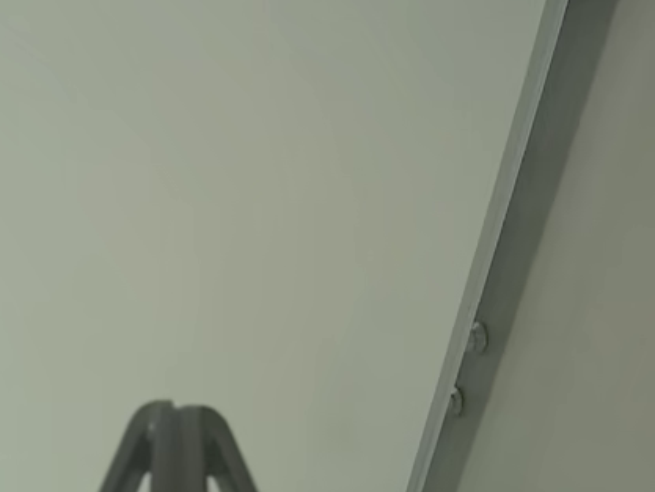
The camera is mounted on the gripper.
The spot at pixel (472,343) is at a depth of 0.935m.
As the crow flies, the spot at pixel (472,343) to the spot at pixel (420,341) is 0.110m.
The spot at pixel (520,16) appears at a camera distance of 0.733m.
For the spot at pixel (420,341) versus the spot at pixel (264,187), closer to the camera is the spot at pixel (264,187).
